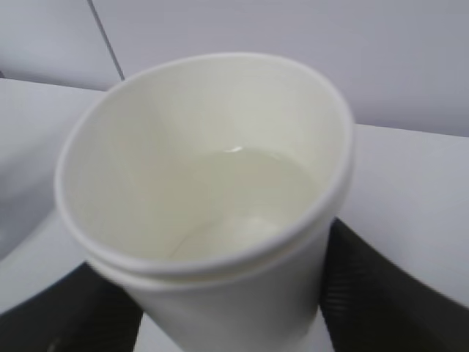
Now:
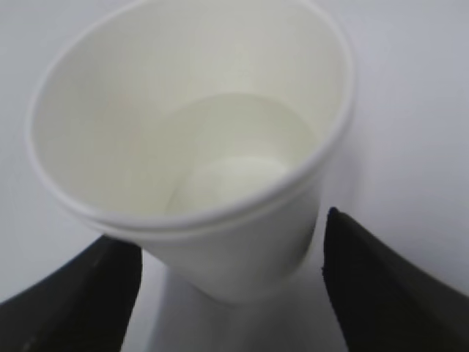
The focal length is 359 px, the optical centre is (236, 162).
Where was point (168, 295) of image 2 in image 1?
out of view
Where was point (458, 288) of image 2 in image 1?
out of view
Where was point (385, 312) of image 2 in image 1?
on the gripper
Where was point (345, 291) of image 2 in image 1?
on the gripper
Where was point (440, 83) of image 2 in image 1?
out of view
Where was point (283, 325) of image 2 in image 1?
out of view
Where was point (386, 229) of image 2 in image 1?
out of view
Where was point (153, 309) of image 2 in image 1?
out of view
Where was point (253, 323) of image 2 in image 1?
out of view
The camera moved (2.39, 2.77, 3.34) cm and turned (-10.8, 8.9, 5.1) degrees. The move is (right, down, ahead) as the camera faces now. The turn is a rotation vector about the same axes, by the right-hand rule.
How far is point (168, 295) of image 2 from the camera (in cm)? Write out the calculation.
Match in image 1: out of view, so can't triangulate
Estimated depth ≈ 14.6 cm
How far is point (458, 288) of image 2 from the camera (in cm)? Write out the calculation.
Match in image 1: out of view, so can't triangulate
Estimated depth ≈ 12.9 cm
